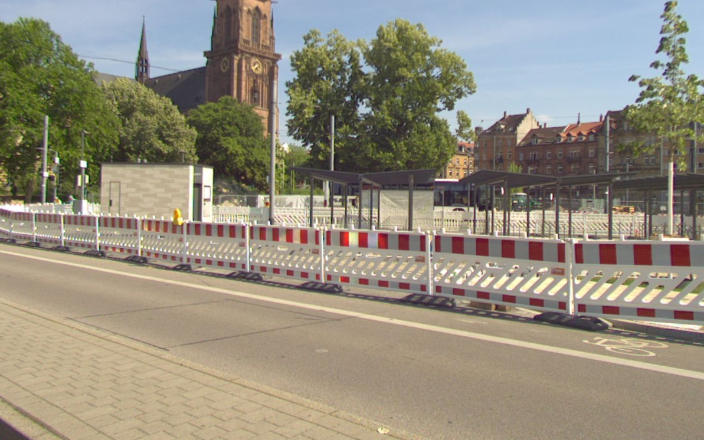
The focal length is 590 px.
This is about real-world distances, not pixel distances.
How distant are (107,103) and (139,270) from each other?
222 ft

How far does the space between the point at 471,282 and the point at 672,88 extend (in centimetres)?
655

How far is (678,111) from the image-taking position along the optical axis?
11849mm

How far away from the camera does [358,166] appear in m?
70.7

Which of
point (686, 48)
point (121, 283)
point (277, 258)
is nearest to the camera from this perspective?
point (121, 283)

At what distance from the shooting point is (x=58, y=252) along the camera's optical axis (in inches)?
682

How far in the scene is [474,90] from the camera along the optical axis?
6080 centimetres

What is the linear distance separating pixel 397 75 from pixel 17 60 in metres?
40.0

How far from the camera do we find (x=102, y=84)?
73144 millimetres

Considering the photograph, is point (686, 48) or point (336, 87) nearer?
point (686, 48)

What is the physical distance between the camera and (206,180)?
25.1 m

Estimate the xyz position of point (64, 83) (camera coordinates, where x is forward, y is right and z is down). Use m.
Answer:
(62.45, -30.98, -14.30)

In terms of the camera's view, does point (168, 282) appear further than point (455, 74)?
No

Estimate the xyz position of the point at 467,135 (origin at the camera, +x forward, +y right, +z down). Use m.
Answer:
(63.63, 12.55, -8.94)

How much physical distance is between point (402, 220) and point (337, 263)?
13.1m

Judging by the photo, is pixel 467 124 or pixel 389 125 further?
pixel 467 124

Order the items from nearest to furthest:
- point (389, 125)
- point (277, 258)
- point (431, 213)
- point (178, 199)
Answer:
point (277, 258) → point (178, 199) → point (431, 213) → point (389, 125)

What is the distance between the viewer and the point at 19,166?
72157 millimetres

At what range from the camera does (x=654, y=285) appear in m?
12.2

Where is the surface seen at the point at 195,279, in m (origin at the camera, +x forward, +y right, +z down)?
(11.75, -3.10, 1.15)

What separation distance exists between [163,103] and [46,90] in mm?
15426

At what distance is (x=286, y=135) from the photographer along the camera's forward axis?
6352cm

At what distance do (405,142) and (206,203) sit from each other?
4520 centimetres
